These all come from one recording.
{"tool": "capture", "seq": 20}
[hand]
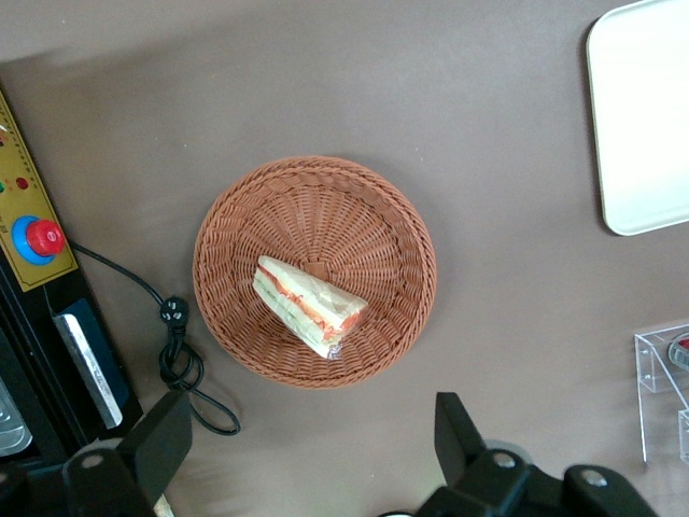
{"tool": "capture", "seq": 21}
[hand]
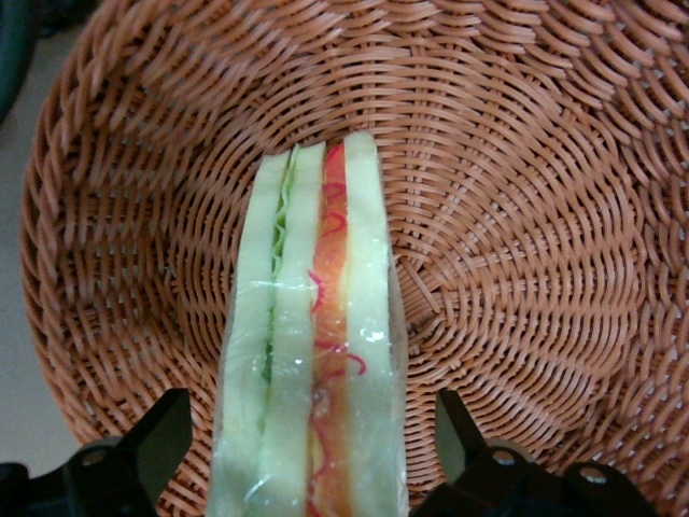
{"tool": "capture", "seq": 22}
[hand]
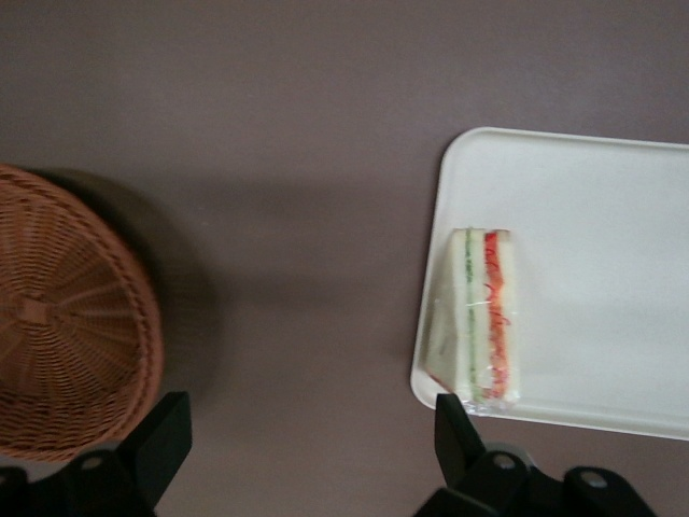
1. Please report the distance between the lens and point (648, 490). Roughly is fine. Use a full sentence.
The camera sees point (648, 490) at a depth of 42 centimeters.
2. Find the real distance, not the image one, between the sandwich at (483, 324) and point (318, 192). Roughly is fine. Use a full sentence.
A string stretched from the sandwich at (483, 324) to point (318, 192) would measure 18 centimeters.
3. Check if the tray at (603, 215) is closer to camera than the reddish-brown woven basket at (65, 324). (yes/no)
Yes.
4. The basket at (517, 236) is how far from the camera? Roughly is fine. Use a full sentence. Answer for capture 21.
The depth at the basket at (517, 236) is 17 centimeters.
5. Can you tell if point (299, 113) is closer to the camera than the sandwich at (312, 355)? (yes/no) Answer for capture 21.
No.
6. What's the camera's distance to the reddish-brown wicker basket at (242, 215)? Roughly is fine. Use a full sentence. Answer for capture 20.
The depth of the reddish-brown wicker basket at (242, 215) is 51 centimeters.
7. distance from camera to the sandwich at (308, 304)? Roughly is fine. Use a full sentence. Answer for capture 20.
The camera's distance to the sandwich at (308, 304) comes out to 46 centimeters.
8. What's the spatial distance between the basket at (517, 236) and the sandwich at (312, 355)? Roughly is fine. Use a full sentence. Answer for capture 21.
The distance separating the basket at (517, 236) and the sandwich at (312, 355) is roughly 11 centimeters.
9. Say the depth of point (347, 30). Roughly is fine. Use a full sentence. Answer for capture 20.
From where the picture was taken, point (347, 30) is about 47 centimeters away.
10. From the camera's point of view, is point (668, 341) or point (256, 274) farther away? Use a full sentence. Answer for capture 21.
Comparing point (256, 274) with point (668, 341), the object at greater depth is point (668, 341).
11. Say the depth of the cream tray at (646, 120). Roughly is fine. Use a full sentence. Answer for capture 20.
The camera is separated from the cream tray at (646, 120) by 50 centimeters.
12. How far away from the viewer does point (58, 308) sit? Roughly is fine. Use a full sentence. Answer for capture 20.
Point (58, 308) has a depth from the camera of 49 centimeters.
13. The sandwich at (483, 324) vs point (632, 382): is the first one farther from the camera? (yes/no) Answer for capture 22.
No.
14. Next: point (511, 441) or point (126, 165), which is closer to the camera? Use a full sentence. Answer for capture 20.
Between point (511, 441) and point (126, 165), the one more in the foreground is point (126, 165).
